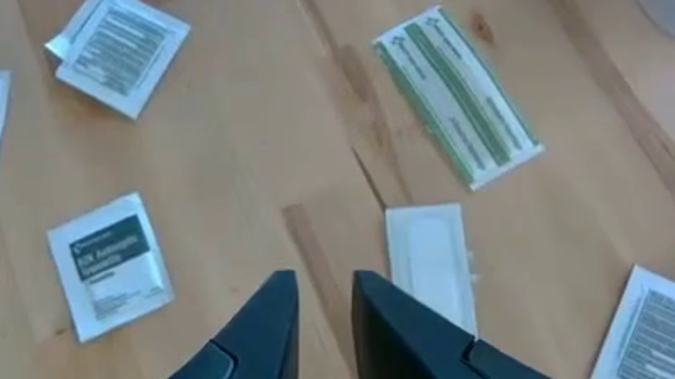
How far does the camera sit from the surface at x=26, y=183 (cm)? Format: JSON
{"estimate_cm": 26.1}
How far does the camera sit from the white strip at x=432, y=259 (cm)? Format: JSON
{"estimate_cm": 25.3}
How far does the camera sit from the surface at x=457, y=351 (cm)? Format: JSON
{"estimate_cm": 7.4}
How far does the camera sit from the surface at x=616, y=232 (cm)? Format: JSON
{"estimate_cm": 25.7}
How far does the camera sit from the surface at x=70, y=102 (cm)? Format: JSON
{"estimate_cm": 27.2}
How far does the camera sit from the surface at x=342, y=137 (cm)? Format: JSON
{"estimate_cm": 26.7}
